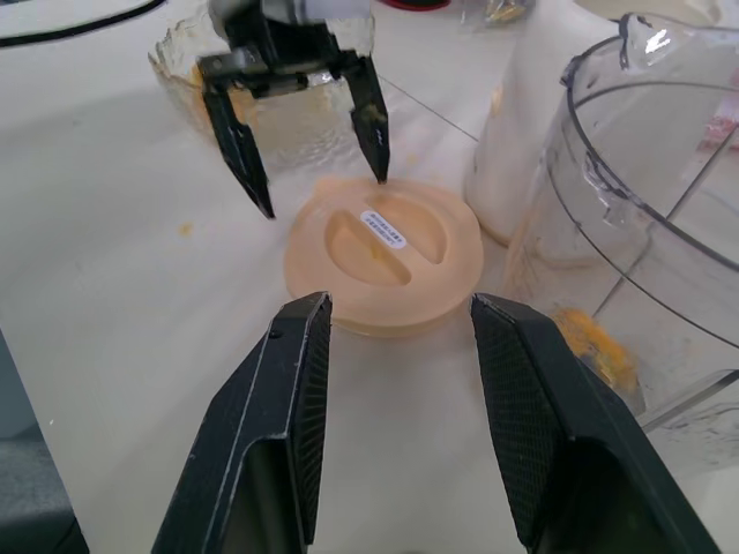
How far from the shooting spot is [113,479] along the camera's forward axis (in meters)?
0.23

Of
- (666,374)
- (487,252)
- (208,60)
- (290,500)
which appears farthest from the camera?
(487,252)

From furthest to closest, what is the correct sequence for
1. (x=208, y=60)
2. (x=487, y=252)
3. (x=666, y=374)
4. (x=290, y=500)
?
(x=487, y=252)
(x=208, y=60)
(x=666, y=374)
(x=290, y=500)

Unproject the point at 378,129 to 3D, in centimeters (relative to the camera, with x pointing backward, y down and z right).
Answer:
(-29.1, -9.5, 1.0)

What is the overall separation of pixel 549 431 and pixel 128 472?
0.772ft

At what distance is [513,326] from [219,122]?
8.16 inches

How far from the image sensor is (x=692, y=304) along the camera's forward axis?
0.10 m

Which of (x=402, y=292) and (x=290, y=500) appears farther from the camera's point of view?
(x=402, y=292)

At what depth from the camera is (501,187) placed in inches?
11.98

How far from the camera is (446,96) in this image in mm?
450

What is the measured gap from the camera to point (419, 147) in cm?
39.8

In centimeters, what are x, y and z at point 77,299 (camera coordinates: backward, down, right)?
(-29.0, 1.4, -18.4)

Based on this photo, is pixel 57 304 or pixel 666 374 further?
pixel 57 304

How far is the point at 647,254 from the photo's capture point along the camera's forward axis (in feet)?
0.35

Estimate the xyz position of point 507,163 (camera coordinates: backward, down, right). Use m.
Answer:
(-0.294, -0.075, 0.094)

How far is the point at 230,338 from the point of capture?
0.899 feet

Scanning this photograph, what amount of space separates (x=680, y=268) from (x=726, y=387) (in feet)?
0.13

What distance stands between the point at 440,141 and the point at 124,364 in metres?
0.30

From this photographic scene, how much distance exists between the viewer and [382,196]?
32.0cm

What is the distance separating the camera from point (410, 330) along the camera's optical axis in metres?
0.27

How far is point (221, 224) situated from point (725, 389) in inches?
11.82

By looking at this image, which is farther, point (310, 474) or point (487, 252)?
point (487, 252)

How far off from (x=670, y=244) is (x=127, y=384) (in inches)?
10.41
